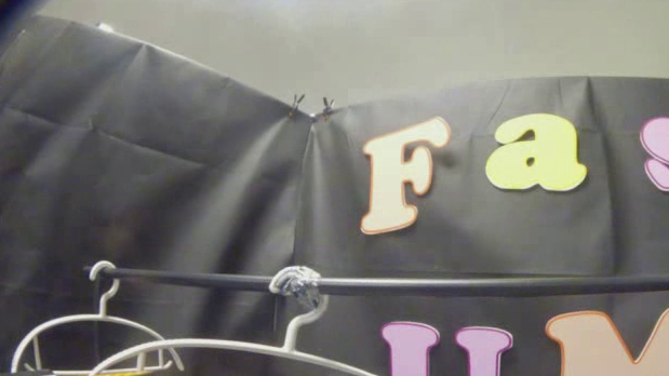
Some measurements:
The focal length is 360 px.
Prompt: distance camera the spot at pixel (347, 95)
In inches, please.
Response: 51.5

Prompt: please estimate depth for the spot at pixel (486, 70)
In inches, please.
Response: 39.0

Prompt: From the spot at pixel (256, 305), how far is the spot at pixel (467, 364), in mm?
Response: 562

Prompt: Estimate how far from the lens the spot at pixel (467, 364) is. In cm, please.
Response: 56.8

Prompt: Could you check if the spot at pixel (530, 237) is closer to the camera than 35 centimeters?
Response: Nope.

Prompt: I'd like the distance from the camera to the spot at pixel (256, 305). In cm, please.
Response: 85.7

